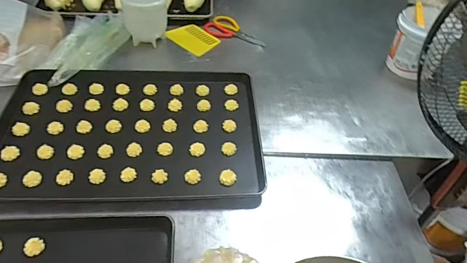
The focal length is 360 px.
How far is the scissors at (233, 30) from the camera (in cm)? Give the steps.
Opposite edges: (204, 30), (264, 42)
Physical size across the view ~ 20.3 cm
Size in the image = sqrt((264 - 204)**2 + (42 - 30)**2) = 61 px
Depth = focal length * physical size / size in the image = 360 * 20.3 / 61 = 119.8 cm
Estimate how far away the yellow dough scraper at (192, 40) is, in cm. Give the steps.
Opposite edges: (165, 33), (220, 42)
Physical size across the view ~ 18.4 cm
Size in the image = sqrt((220 - 165)**2 + (42 - 33)**2) = 56 px
Depth = focal length * physical size / size in the image = 360 * 18.4 / 56 = 118.3 cm
